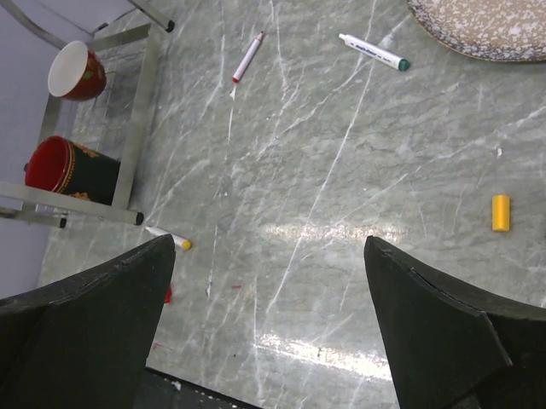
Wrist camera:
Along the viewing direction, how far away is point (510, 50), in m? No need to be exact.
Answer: 0.31 meters
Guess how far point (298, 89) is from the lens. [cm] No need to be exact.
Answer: 45 centimeters
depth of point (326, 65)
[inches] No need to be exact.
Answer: 17 inches
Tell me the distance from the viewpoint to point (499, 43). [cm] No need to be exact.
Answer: 32 centimeters
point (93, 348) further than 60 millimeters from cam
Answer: yep
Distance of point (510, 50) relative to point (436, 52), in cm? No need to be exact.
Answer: 7 centimeters
